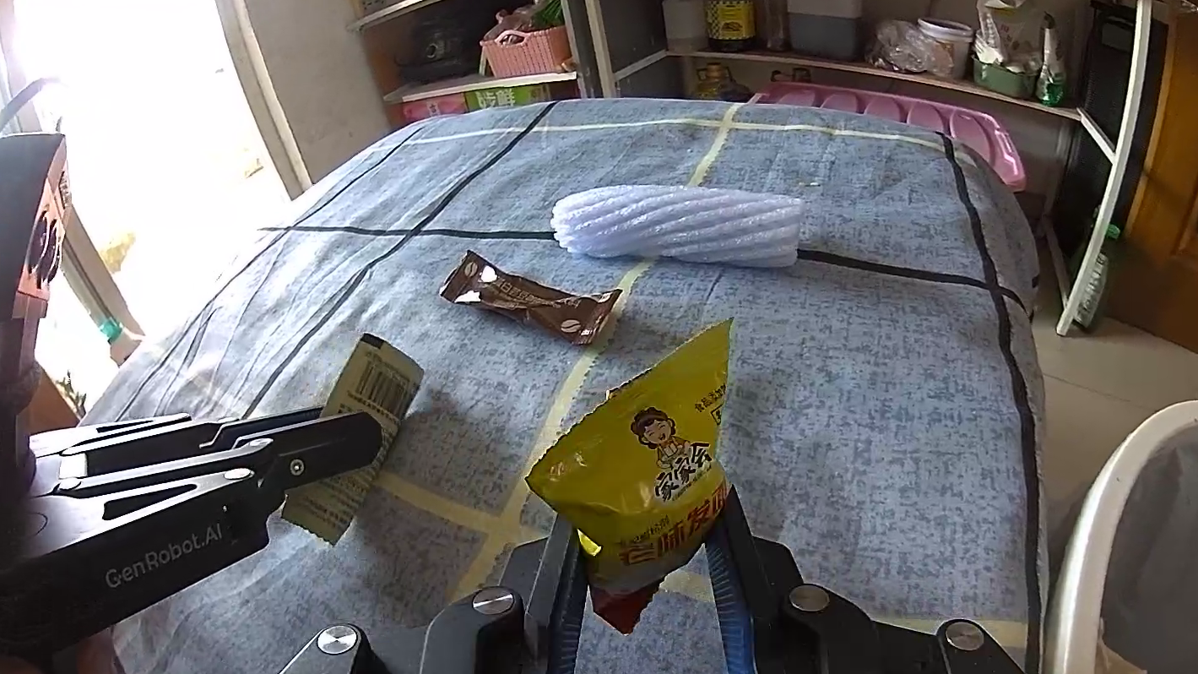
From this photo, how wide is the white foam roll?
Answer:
31 mm
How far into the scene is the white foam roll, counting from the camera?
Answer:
214 mm
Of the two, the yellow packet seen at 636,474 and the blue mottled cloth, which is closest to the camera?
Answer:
the yellow packet
